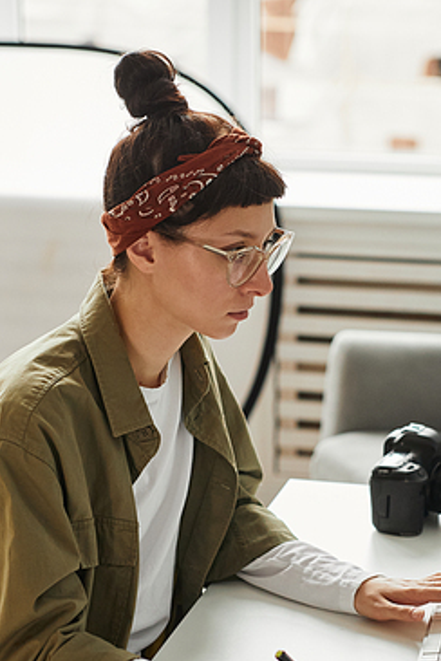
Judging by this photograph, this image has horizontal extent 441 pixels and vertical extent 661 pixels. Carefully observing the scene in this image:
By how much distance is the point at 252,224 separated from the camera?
4.51ft

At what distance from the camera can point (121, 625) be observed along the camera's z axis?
133 centimetres

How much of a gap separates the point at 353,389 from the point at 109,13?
152 cm

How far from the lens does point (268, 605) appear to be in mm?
1416

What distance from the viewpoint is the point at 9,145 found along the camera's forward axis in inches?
138

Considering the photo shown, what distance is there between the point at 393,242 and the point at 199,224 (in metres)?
1.94

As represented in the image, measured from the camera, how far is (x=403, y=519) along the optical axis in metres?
1.65

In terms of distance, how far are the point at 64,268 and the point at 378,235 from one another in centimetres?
85

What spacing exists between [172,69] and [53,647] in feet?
2.08

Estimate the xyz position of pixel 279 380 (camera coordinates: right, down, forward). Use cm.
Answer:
(16, 13, 338)

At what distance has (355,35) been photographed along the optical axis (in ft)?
11.8

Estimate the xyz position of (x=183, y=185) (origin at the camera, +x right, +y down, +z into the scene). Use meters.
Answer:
(-0.04, -0.15, 1.34)

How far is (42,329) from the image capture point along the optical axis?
3.47 meters

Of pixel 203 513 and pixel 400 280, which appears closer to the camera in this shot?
pixel 203 513

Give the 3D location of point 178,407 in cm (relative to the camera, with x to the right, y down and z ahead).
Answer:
(-5, 9, 148)

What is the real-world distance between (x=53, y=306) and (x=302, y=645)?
7.45 ft

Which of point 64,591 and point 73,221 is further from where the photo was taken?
point 73,221

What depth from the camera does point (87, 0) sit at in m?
3.75

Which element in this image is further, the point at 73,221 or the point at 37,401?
the point at 73,221

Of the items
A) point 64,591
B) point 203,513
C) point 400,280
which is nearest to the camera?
point 64,591

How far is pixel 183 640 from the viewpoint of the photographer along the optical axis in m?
1.31

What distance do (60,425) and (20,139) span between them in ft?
7.73

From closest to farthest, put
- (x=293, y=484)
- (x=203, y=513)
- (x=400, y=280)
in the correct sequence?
(x=203, y=513)
(x=293, y=484)
(x=400, y=280)
